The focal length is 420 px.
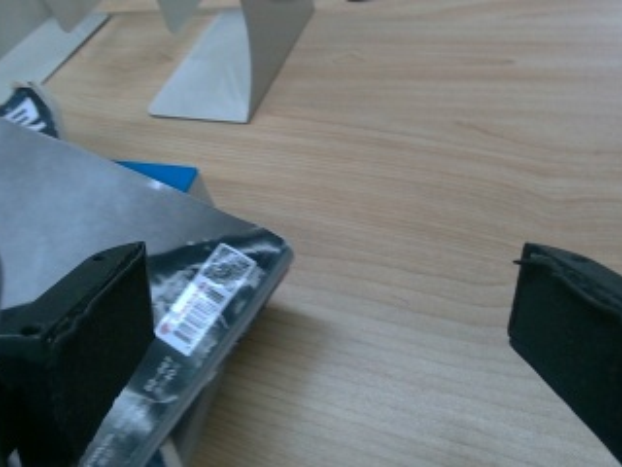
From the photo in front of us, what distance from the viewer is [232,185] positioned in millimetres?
239

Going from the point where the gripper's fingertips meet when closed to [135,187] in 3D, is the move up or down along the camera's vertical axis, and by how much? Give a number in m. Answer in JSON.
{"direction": "up", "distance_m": 0.025}

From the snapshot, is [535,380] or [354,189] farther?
[354,189]

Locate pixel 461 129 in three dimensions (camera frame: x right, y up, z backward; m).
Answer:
(0.082, 0.057, -0.233)

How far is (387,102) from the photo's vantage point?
0.839ft

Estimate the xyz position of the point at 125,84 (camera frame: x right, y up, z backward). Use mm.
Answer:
(-145, 116, -323)

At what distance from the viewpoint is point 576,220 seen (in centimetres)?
19.0

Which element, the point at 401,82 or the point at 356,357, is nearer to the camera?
the point at 356,357

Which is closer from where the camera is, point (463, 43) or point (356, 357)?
point (356, 357)

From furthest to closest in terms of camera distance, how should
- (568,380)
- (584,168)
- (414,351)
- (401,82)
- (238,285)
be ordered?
1. (401,82)
2. (584,168)
3. (414,351)
4. (238,285)
5. (568,380)

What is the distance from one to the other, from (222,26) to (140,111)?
105mm

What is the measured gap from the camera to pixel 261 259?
14.5 cm

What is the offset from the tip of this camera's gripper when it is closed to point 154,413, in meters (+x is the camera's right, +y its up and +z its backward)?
(-0.049, -0.045, -0.006)

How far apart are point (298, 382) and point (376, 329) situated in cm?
3.9

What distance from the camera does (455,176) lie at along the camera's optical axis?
0.707ft

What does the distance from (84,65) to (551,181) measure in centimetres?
36.4

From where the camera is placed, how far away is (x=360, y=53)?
0.946ft

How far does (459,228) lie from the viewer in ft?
0.649

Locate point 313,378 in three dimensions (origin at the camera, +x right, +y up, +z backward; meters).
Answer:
(0.001, -0.059, -0.171)

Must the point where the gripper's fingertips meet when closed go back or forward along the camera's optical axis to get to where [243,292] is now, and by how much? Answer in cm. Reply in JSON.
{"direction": "forward", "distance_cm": 2.6}

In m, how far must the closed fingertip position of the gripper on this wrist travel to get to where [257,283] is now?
0.037

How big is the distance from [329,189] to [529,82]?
0.432 feet

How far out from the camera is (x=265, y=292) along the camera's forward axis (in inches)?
5.62

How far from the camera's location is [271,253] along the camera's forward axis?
146 millimetres

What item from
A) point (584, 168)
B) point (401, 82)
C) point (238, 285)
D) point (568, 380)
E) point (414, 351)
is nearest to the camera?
point (568, 380)

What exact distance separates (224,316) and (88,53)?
1.119 ft

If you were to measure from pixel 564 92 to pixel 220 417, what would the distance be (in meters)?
0.240
